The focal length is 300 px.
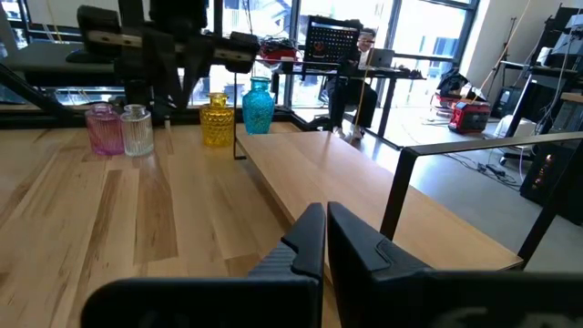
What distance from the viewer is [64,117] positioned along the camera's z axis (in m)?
0.602

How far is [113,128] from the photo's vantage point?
0.507 m

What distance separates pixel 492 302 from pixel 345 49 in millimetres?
2707

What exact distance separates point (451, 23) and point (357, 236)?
5.071 meters

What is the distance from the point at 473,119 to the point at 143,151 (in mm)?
4405

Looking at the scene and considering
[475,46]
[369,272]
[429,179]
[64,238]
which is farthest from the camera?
[475,46]

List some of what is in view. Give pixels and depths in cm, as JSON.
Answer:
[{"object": "person", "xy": [365, 46], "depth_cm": 272.7}]

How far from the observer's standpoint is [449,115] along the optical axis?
4481 mm

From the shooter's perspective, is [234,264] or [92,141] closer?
[234,264]

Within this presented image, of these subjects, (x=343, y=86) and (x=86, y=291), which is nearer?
(x=86, y=291)

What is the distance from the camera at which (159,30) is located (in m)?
0.315

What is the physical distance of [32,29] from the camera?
327.2 cm

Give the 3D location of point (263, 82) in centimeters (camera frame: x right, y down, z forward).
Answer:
(-7.4, -17.6, 63.4)

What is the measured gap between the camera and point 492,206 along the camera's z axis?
226.4 cm

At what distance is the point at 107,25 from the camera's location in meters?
0.291

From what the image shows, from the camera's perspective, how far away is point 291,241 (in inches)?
2.87

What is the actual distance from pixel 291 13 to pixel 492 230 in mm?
3037

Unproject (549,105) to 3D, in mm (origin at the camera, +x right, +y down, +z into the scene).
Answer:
(2482, -583, 2883)
